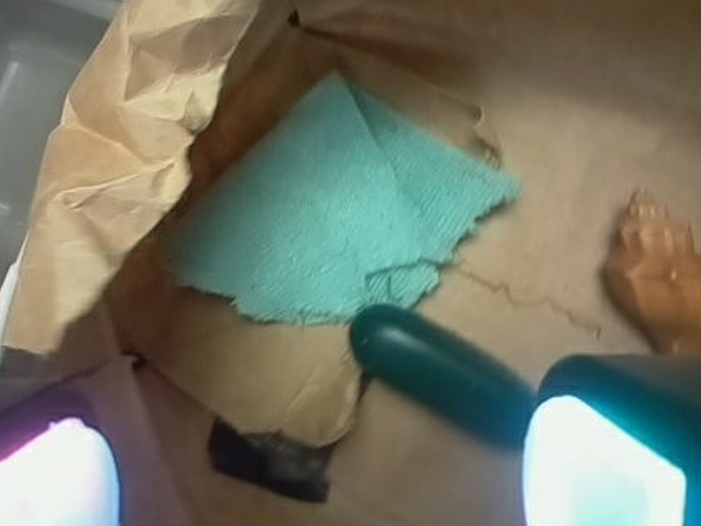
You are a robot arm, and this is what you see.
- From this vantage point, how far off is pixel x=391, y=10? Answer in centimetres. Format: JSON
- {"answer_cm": 20.1}
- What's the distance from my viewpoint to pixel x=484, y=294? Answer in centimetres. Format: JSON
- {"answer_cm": 20.5}
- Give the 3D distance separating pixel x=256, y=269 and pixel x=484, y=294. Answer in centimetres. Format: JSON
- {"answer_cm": 8.3}
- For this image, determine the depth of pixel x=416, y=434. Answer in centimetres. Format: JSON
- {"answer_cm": 20.4}
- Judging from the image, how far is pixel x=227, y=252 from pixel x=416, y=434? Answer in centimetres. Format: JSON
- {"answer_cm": 9.5}
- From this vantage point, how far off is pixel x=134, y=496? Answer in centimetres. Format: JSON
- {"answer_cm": 22.0}
